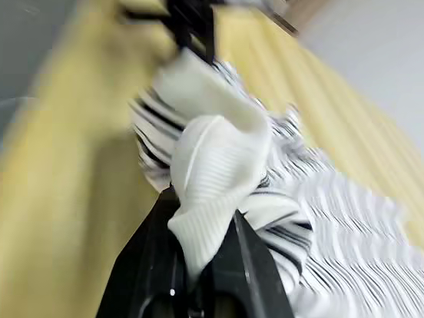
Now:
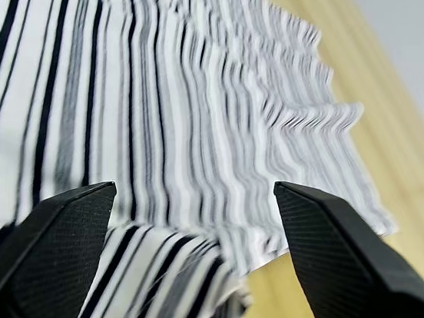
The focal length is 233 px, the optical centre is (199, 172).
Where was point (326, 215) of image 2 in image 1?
on the gripper
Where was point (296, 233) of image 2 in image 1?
on the gripper
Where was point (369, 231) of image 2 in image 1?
on the gripper
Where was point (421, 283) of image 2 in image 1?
on the gripper
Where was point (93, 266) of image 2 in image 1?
on the gripper
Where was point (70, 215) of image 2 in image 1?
on the gripper
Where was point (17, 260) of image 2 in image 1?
on the gripper
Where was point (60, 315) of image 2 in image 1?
on the gripper
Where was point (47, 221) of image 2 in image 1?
on the gripper
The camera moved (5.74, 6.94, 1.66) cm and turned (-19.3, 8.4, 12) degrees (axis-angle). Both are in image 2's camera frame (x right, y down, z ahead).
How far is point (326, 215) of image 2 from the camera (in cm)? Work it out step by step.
Match in image 1: it moves with the camera, so can't triangulate
Depth by eye ≈ 6.4 cm
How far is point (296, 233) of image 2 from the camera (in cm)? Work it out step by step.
Match in image 1: it moves with the camera, so can't triangulate
Depth by eye ≈ 8.3 cm
